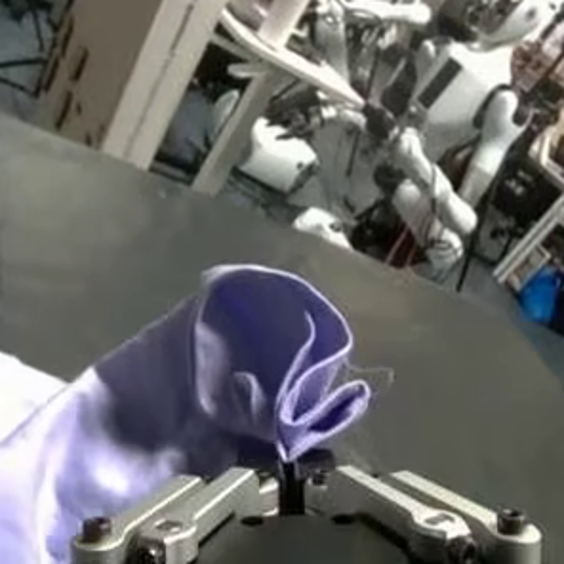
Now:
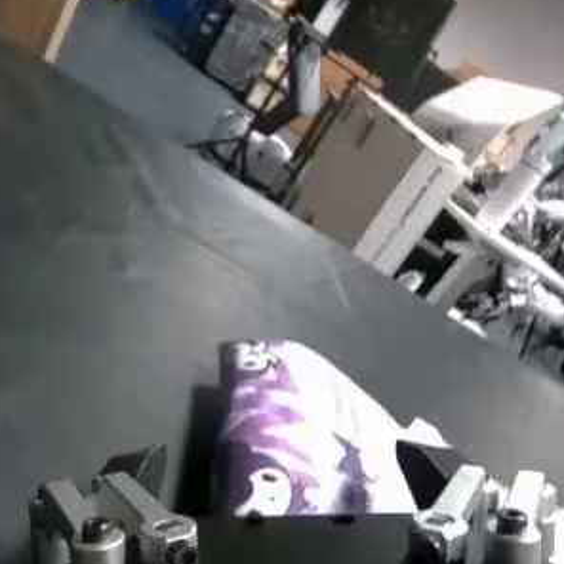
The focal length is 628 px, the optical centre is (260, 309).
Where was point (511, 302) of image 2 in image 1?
[322, 115]
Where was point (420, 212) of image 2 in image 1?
[189, 38]
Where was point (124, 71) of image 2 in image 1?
out of view
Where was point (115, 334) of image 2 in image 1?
out of view
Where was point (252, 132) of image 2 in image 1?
out of view
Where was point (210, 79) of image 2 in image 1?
out of view
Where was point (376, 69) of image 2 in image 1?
out of view
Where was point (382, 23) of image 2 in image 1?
out of view
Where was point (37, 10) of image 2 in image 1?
out of view
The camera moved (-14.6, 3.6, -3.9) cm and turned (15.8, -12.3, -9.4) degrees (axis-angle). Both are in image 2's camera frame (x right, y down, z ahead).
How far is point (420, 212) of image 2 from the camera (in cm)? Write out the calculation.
Match in image 1: (189, 38)
Lens distortion: small
Without the rotation = (189, 38) rotated by (-15.8, 12.3, 9.4) degrees = (353, 228)
Shift in x = 353 − 420 = -67 px
Pixels from centre = 353 − 260 = 93 px
Depth = (focal length × move right − pixels from centre × move ahead) / shift = (628 × (-14.6) − 93 × (-3.9)) / (-67) = (-9168.8 − (-362.7)) / (-67) = -8806.1 / (-67) = 131.4 cm
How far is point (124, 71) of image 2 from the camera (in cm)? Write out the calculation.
Match in image 1: out of view, so can't triangulate
Estimated depth ≈ 427.7 cm
